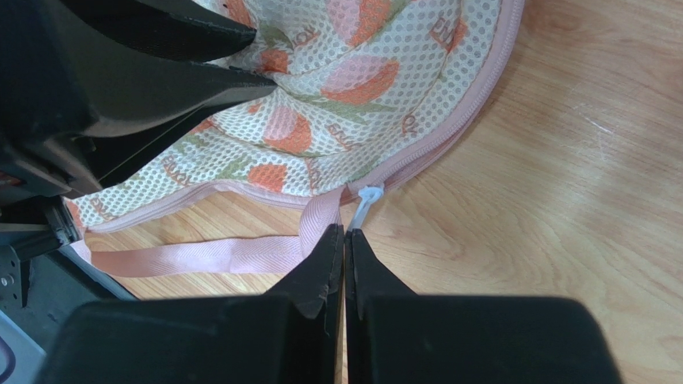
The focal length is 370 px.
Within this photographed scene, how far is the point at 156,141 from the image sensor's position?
0.473ft

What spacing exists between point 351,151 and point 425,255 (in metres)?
0.059

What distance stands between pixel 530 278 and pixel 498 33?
0.320 feet

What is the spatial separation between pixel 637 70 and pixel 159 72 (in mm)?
147

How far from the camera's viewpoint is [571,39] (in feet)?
0.411

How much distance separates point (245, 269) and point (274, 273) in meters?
0.021

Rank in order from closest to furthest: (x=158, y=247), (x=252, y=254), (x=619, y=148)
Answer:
(x=619, y=148) < (x=252, y=254) < (x=158, y=247)

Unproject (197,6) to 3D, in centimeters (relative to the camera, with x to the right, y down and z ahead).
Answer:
(-4.9, -6.3, 12.6)

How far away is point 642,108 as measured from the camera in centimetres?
12.1

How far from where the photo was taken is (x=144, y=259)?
25.2 cm

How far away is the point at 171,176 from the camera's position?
0.624ft

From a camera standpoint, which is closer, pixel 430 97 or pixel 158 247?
pixel 430 97

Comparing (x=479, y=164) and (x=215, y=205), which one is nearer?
(x=479, y=164)

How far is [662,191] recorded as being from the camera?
12.5 centimetres

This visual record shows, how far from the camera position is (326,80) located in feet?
0.460

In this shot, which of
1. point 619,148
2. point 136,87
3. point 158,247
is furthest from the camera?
point 158,247

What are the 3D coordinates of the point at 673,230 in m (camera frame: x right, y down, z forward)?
(0.116, 0.013, 0.126)

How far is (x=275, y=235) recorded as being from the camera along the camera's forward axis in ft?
0.679

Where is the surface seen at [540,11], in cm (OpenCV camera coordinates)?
(6.9, -6.3, 12.7)

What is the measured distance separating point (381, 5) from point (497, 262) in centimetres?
11.2

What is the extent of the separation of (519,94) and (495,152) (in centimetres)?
2.3

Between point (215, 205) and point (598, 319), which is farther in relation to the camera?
point (215, 205)

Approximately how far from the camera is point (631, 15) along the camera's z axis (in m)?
0.117
